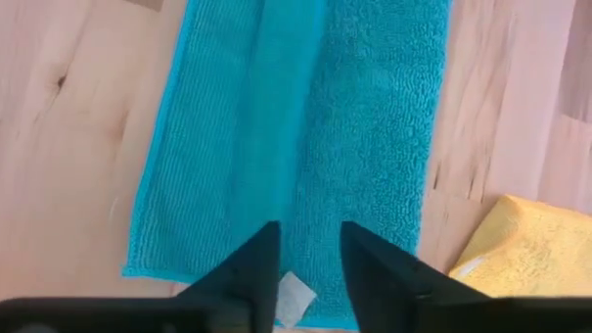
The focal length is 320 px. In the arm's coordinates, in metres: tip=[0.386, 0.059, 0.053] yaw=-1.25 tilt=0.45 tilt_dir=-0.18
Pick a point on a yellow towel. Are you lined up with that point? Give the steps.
Yellow towel: at (525, 258)
Where the gripper would land: (273, 216)
Offset right in the image ≈ 0.174 m
Offset up in the image ≈ -0.031 m
Image right, in the arm's axes = (cos(yaw), sin(yaw)) = (cos(-1.25), sin(-1.25)) = (0.315, -0.949)
Image up, in the arm's axes = (-sin(yaw), cos(yaw)) = (0.949, 0.315)
Move = offset right · image right + offset up · image up = 0.174 · (0.315, -0.949) + (-0.031) · (0.949, 0.315) = (0.025, -0.175) m
Target = tip + move = (0.386, 0.059) + (0.025, -0.175) = (0.411, -0.116) m
Distance to move = √(0.025² + (-0.175)²) = 0.177 m
Lined up (within 0.02 m)? 0.177 ≥ 0.02, so no
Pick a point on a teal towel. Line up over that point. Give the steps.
Teal towel: at (293, 135)
Where the gripper would land: (273, 216)
Offset right in the image ≈ 0.010 m
Offset up in the image ≈ 0.044 m
Image right, in the arm's axes = (cos(yaw), sin(yaw)) = (cos(-1.25), sin(-1.25)) = (0.315, -0.949)
Image up, in the arm's axes = (-sin(yaw), cos(yaw)) = (0.949, 0.315)
Move = offset right · image right + offset up · image up = 0.010 · (0.315, -0.949) + 0.044 · (0.949, 0.315) = (0.045, 0.004) m
Target = tip + move = (0.386, 0.059) + (0.045, 0.004) = (0.431, 0.063) m
Distance to move = √(0.045² + 0.004²) = 0.045 m
Lined up before the move (within 0.02 m)? 0.045 ≥ 0.02, so no
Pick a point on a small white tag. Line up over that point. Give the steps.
Small white tag: at (295, 294)
Where the gripper would land: (273, 216)
Offset right in the image ≈ 0.012 m
Offset up in the image ≈ -0.043 m
Image right, in the arm's axes = (cos(yaw), sin(yaw)) = (cos(-1.25), sin(-1.25)) = (0.315, -0.949)
Image up, in the arm's axes = (-sin(yaw), cos(yaw)) = (0.949, 0.315)
Move = offset right · image right + offset up · image up = 0.012 · (0.315, -0.949) + (-0.043) · (0.949, 0.315) = (-0.037, -0.025) m
Target = tip + move = (0.386, 0.059) + (-0.037, -0.025) = (0.349, 0.034) m
Distance to move = √((-0.037)² + (-0.025)²) = 0.045 m
Lined up before the move (within 0.02 m)? 0.045 ≥ 0.02, so no
